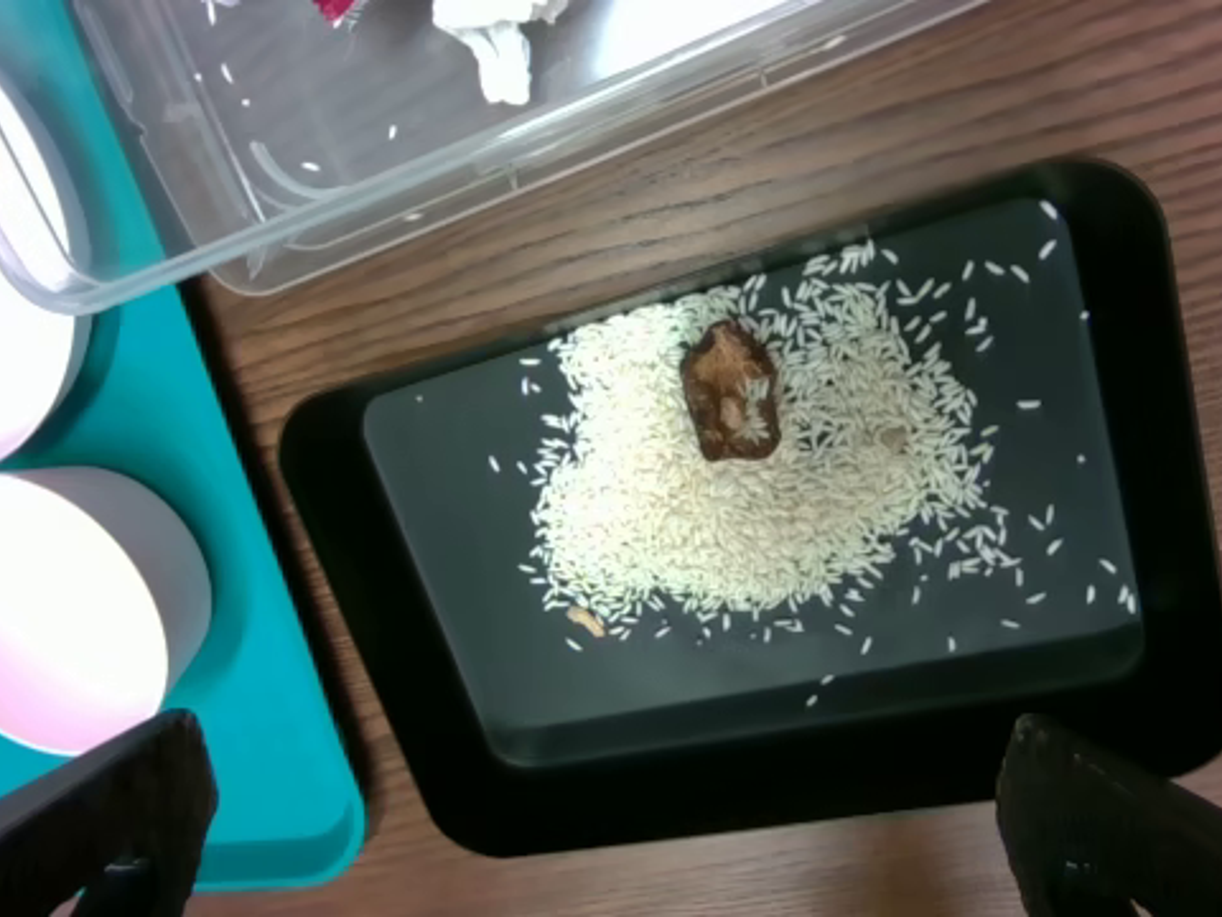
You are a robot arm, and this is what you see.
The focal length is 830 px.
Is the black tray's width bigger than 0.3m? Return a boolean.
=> false
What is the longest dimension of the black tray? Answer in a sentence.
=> I'd guess 0.275m.
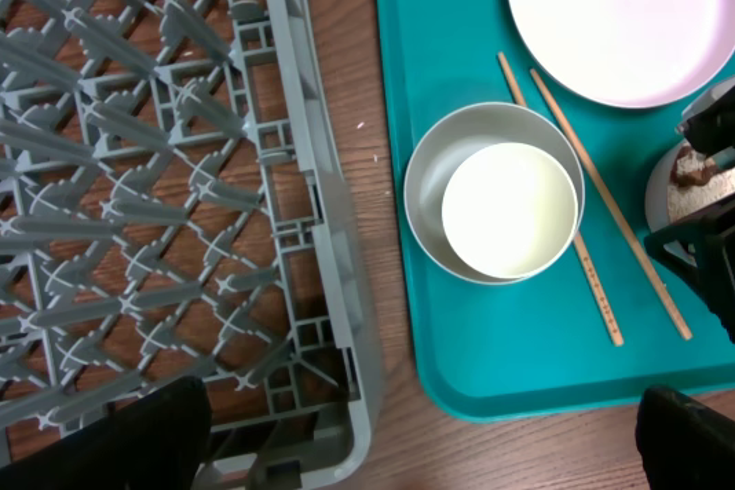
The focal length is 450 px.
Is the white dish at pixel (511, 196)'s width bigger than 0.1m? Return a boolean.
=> false
